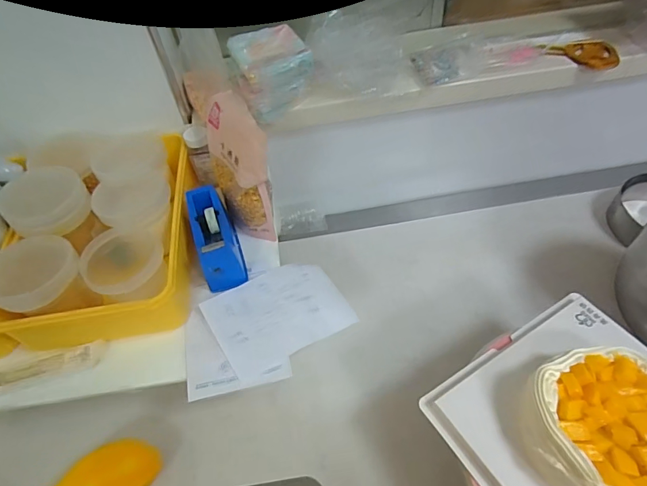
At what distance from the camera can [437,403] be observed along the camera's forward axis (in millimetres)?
485

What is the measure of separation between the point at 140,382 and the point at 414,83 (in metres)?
0.60

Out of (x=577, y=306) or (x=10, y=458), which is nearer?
(x=577, y=306)

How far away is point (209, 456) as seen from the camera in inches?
23.34

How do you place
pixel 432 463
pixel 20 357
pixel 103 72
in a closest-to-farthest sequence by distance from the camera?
pixel 20 357 < pixel 432 463 < pixel 103 72

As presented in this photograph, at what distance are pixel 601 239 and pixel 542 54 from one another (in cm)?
36.5

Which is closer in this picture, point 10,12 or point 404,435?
point 404,435

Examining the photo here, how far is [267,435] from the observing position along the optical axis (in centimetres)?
60.9

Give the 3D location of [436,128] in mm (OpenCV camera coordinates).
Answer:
(261, -265, 966)

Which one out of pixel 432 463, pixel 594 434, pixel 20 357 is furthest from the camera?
pixel 432 463

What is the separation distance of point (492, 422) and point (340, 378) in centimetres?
26.4

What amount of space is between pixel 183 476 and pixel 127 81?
0.78 meters

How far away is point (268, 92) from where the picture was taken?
602 millimetres

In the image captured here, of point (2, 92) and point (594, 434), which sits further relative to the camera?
point (2, 92)

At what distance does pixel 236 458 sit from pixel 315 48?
614 millimetres

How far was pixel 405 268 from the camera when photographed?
0.77 meters

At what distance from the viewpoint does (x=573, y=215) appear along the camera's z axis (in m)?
0.85

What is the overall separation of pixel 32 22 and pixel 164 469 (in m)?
0.79

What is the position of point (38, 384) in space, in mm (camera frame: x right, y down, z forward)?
(-368, 183, 539)

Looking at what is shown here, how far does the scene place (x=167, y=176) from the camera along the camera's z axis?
647 millimetres

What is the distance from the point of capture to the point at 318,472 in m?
0.58

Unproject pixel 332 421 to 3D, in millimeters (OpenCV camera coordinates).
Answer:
(13, 270, 632)

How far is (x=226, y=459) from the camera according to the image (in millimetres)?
591
